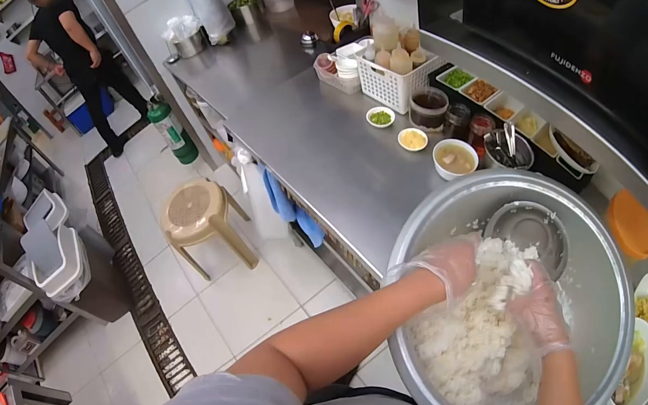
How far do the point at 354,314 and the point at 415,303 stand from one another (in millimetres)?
76

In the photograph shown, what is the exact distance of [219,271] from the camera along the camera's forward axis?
1.69 metres

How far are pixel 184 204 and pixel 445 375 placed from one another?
1.30 metres

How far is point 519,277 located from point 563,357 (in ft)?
0.42

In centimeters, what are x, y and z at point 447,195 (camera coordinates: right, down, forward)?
(19.9, -1.5, 51.2)

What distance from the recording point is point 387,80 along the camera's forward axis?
2.683 ft

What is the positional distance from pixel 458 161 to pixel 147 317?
67.49 inches

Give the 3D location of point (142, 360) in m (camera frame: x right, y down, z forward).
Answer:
(-0.969, 0.830, 1.438)

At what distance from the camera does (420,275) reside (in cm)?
39.2

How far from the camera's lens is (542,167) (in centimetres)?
62.1

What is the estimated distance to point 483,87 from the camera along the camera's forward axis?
2.541 feet

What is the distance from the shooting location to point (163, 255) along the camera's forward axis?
1818 mm

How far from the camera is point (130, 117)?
2.71 m

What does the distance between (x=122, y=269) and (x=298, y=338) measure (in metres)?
1.95

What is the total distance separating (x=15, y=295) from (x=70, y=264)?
0.50 m

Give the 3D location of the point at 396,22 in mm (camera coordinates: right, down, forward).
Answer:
(207, -498, 803)

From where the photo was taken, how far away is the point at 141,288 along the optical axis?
5.622 feet

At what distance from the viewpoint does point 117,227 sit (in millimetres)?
1992
